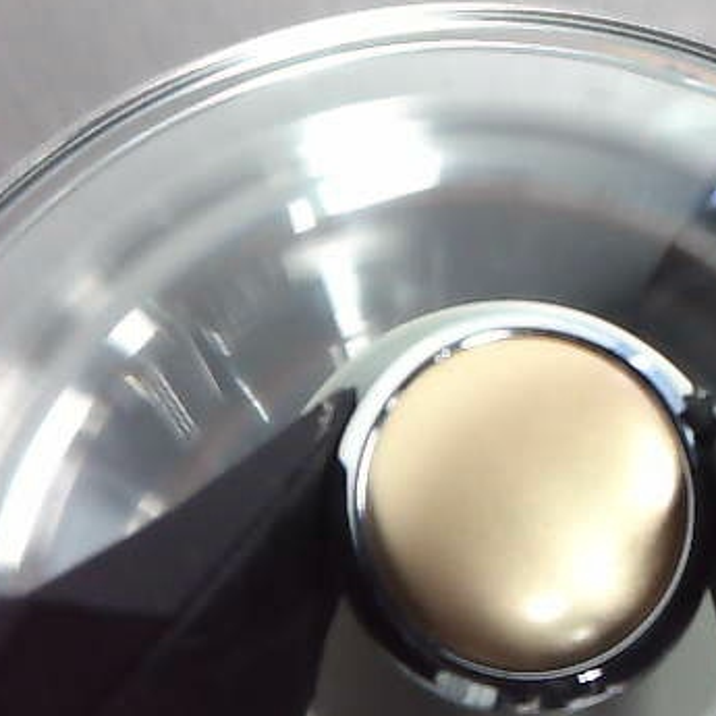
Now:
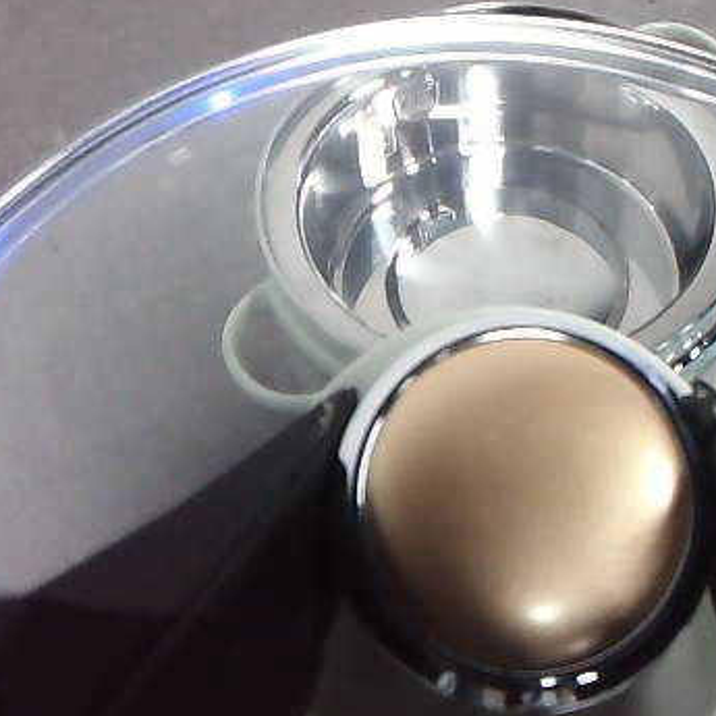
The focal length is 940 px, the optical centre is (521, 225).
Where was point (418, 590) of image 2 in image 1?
moved
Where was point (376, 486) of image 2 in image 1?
moved
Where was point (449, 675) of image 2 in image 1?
moved
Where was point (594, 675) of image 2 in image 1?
moved
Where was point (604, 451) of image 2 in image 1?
moved
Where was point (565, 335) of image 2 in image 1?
moved
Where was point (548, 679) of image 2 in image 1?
moved
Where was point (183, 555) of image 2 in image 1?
on the gripper
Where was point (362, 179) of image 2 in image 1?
out of view
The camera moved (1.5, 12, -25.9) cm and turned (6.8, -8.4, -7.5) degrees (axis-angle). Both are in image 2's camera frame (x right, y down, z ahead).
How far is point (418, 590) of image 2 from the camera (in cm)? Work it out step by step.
Match in image 1: it moved, so can't triangulate
Depth ≈ 9.8 cm
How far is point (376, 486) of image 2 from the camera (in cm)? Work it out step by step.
Match in image 1: it moved, so can't triangulate
Depth ≈ 10.3 cm
